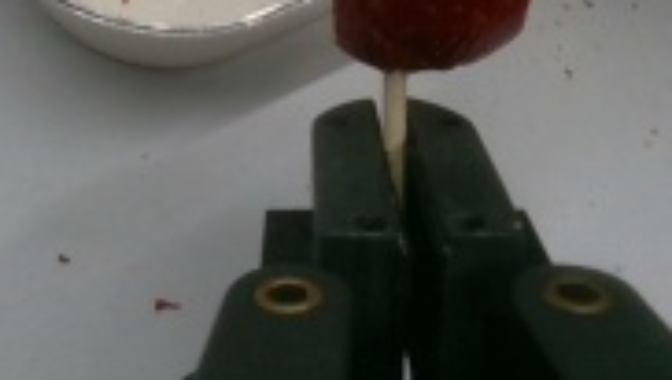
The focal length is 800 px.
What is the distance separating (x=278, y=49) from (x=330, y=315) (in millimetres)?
89

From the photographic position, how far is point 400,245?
0.078m

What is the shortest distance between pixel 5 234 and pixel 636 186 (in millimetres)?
112

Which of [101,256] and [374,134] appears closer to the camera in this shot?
[374,134]

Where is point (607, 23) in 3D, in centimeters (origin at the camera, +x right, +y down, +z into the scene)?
(5.9, -3.6, 17.4)

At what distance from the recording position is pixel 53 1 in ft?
0.387

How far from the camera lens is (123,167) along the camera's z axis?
0.129 meters

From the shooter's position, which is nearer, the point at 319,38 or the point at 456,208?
the point at 456,208

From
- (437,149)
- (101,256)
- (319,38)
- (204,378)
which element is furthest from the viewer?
(319,38)

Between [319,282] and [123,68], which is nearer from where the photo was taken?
[319,282]

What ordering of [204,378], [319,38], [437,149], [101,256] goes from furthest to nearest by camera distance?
[319,38], [101,256], [437,149], [204,378]

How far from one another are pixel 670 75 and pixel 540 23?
0.096ft

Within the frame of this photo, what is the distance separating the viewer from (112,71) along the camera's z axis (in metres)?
0.137

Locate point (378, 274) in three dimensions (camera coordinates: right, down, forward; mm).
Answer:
(4, 8, 77)

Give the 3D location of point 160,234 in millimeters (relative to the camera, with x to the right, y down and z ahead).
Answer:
(-27, 7, 125)

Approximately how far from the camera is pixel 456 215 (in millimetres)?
77

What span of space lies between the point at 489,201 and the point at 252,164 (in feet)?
0.207

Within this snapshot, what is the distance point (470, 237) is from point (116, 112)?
79 millimetres

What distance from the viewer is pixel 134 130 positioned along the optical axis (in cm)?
13.3

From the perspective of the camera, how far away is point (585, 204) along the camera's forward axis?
148 mm

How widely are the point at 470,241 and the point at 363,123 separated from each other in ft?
0.088

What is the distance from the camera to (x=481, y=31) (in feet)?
0.259

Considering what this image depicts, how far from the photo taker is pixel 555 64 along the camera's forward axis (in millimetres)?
164
